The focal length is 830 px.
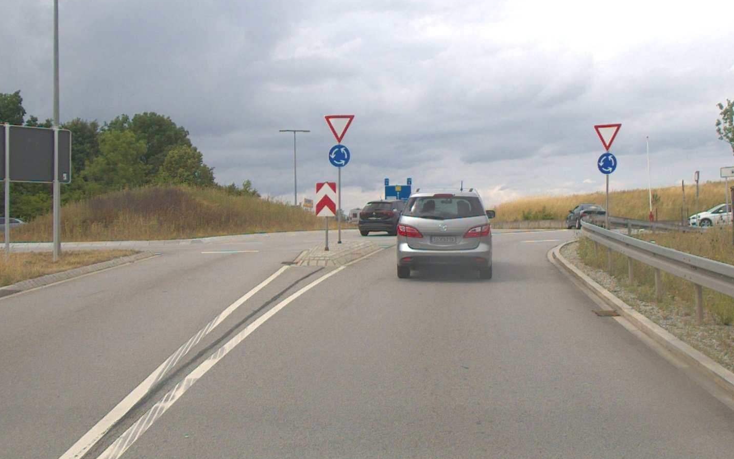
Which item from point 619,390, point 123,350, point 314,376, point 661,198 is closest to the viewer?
point 619,390

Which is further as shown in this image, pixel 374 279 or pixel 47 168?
pixel 47 168

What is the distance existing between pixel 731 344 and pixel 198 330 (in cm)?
575

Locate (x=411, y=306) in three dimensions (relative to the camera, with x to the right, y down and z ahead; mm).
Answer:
(633, 1047, 11935)

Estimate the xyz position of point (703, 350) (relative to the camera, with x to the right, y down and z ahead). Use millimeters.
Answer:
(3273, 1115, 8129)

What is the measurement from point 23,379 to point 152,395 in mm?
1285

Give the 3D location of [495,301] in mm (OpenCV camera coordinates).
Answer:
(1916, 1021, 12461)

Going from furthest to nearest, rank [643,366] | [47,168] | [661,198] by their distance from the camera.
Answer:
[661,198]
[47,168]
[643,366]

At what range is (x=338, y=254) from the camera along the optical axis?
1932 cm

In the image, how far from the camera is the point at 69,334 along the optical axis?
368 inches

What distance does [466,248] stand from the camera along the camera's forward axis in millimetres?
14339

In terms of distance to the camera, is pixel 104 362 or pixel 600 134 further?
pixel 600 134

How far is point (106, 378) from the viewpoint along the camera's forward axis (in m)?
7.09

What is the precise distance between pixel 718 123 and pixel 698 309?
1367 cm

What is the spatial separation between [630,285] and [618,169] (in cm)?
962

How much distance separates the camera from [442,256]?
14266mm

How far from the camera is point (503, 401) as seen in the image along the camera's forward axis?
6.45 metres

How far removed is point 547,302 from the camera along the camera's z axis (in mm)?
12328

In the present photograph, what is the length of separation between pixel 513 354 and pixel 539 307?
11.6 ft

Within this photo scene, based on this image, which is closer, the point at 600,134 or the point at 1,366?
the point at 1,366

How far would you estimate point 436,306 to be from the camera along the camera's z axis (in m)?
11.8

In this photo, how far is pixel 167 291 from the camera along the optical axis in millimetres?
13596

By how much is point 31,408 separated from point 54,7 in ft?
53.2
